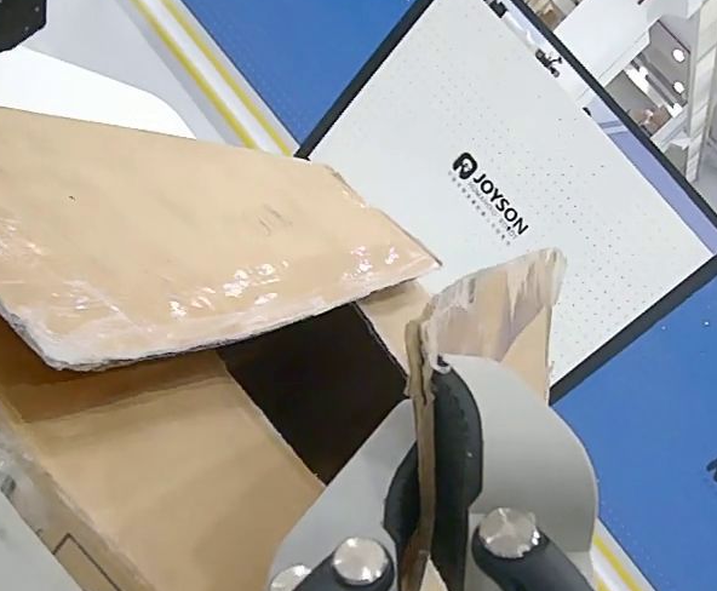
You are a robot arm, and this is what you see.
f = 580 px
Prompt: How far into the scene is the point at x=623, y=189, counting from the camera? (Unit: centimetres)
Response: 202.5

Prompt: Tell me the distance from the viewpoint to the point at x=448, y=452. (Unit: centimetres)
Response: 10.3

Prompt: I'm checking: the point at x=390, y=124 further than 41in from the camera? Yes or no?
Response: yes

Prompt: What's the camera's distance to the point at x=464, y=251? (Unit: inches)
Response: 92.2

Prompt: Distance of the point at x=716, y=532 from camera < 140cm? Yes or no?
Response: no

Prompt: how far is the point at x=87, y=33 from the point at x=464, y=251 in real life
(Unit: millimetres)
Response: 1521

